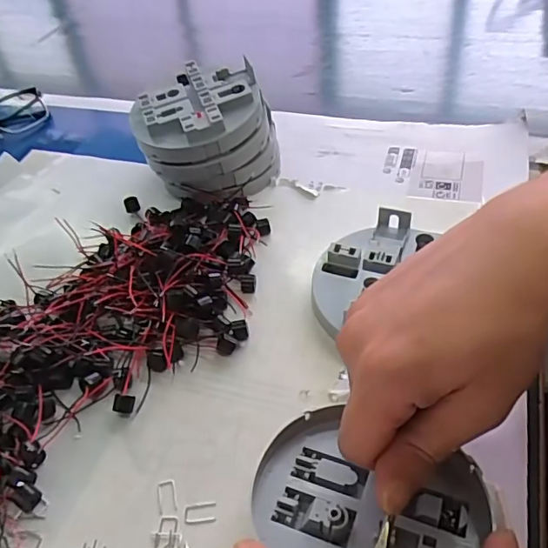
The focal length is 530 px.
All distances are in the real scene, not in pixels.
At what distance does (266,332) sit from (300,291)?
4.1cm

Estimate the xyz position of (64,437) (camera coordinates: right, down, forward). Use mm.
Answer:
(-119, 93, 300)

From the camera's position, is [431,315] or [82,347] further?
[82,347]

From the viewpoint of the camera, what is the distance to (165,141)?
1.281 ft

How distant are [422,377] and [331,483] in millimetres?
81

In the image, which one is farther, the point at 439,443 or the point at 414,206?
the point at 414,206

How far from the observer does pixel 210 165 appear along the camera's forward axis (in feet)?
1.30

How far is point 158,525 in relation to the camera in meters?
0.26

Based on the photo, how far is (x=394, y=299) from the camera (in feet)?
0.74

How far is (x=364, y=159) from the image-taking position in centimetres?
44.8

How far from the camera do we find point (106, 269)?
352mm

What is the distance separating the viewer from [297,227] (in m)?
0.40

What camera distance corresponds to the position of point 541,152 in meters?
0.43

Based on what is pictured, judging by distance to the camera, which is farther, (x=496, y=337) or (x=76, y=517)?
(x=76, y=517)

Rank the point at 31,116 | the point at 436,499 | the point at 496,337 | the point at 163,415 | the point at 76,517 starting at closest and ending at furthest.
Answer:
the point at 496,337, the point at 436,499, the point at 76,517, the point at 163,415, the point at 31,116

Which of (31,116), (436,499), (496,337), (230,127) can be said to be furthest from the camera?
(31,116)

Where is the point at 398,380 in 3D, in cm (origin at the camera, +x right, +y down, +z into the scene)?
(4.8, 4.1, 20.5)

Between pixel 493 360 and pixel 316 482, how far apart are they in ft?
0.34

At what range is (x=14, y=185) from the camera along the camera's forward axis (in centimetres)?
46.5

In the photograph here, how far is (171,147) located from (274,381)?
18.9cm

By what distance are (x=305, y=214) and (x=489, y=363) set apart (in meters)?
0.23

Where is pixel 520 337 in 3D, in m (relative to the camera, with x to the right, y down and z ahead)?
(0.095, 0.024, 0.203)

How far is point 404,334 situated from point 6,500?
22.2 cm
